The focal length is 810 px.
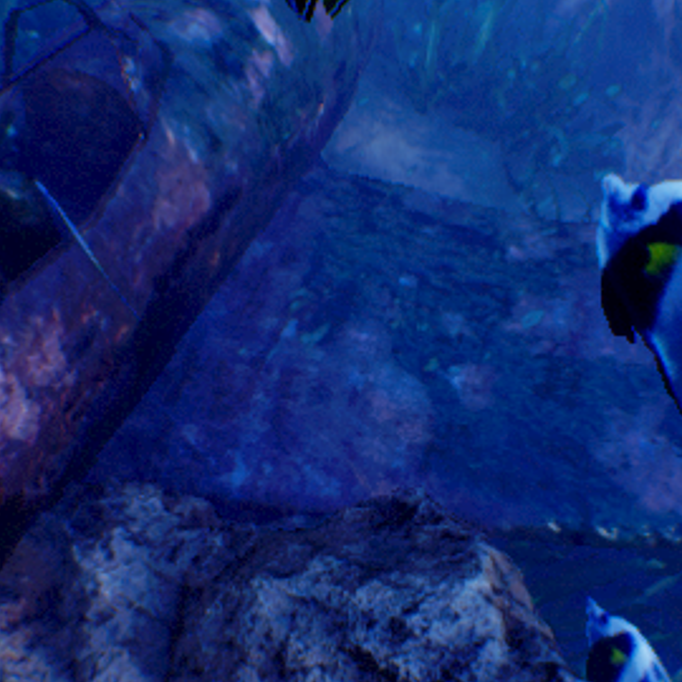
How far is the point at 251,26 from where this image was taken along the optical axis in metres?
4.63

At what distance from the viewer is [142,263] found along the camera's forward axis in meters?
3.56

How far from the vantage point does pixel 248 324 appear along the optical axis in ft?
15.5

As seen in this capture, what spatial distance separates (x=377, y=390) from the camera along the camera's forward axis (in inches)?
175

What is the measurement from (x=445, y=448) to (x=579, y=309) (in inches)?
54.2

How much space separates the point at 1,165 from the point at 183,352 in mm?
1278

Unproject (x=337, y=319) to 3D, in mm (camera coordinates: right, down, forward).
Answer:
(-11, -105, 4800)

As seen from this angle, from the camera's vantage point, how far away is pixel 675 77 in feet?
23.3

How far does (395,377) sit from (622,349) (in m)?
1.36

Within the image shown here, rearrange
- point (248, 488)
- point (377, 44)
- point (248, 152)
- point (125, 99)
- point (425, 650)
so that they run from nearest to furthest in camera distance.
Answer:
point (425, 650), point (125, 99), point (248, 488), point (248, 152), point (377, 44)

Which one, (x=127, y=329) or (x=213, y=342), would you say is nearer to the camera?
(x=127, y=329)

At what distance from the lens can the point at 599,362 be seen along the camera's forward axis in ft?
15.1

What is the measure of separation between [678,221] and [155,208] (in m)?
2.34

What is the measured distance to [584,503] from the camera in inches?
156

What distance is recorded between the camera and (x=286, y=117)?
478cm

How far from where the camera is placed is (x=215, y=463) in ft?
13.3

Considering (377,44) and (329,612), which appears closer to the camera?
(329,612)

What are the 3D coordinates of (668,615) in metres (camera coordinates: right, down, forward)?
(2.10, 1.76, 4.93)

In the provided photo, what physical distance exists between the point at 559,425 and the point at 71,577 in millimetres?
2585

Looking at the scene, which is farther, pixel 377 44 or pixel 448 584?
pixel 377 44

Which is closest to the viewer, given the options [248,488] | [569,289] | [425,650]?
[425,650]

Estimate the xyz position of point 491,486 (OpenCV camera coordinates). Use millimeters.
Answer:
(780, 760, 4068)

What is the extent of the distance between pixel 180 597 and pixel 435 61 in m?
4.92
